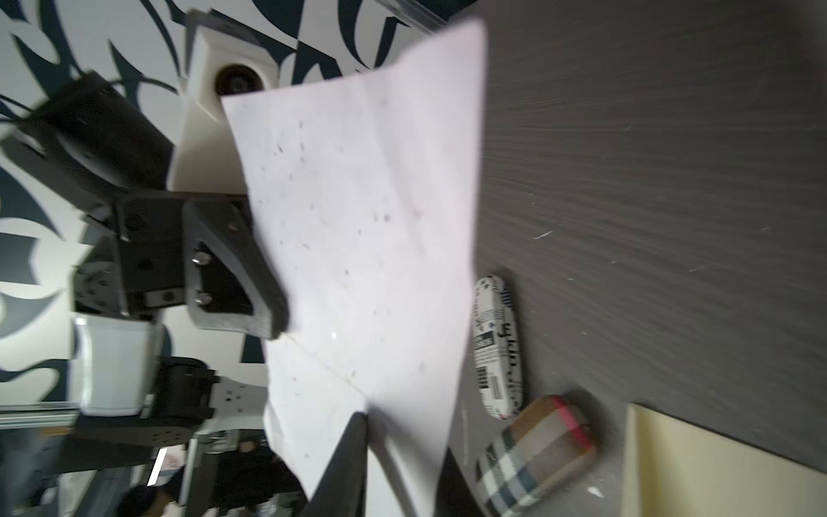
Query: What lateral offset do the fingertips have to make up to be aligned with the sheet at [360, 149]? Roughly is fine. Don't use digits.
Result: Left by one centimetre
